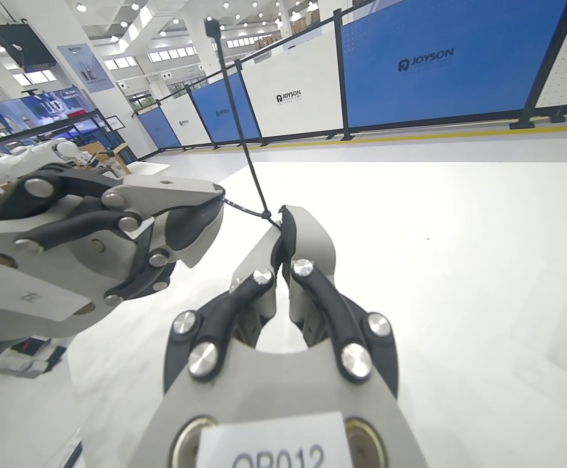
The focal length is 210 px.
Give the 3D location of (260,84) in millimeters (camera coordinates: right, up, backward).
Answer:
(-338, 1816, -2597)

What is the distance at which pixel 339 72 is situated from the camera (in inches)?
79.88

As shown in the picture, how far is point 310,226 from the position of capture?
4.24 inches

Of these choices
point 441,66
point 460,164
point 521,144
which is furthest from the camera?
point 441,66

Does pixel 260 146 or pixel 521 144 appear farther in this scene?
pixel 260 146

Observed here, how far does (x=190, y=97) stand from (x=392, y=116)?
3.216m

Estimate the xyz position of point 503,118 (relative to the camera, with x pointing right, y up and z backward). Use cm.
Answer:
(172.0, 84.0, -158.8)

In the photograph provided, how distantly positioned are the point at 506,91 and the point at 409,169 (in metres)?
1.993

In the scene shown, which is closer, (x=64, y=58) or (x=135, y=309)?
(x=135, y=309)

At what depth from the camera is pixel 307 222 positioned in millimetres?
109

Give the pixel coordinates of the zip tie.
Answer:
(240, 125)

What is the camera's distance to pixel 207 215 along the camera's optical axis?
0.113m

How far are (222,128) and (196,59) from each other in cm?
352.7

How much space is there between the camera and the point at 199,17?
15.267 ft

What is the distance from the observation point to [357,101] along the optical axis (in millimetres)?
2104

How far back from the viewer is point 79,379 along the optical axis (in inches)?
8.79

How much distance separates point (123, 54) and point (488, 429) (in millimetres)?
7216

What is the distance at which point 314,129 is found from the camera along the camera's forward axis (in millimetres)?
2577
